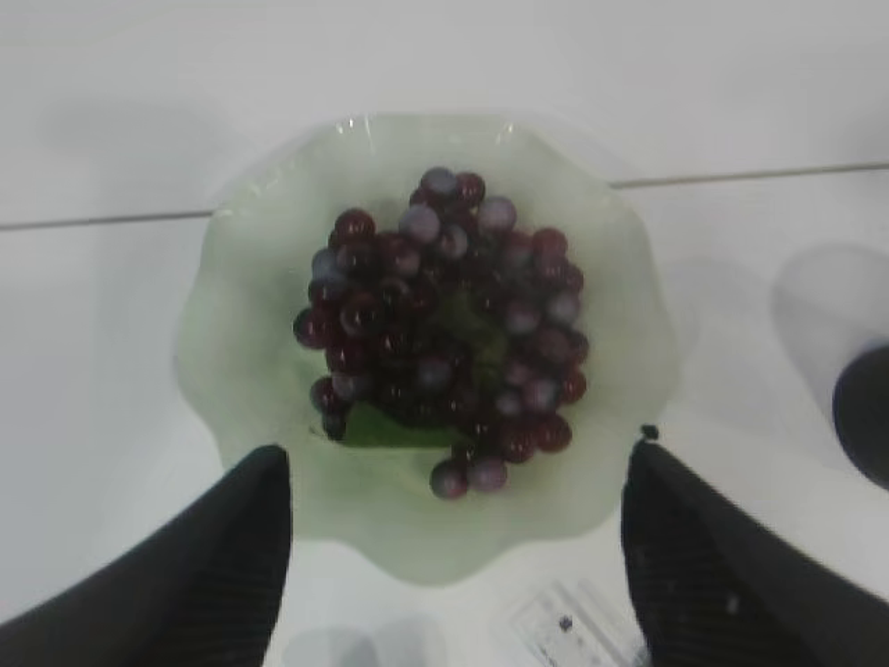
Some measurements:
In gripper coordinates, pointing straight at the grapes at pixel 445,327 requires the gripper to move down.
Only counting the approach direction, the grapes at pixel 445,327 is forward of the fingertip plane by 191 millimetres.
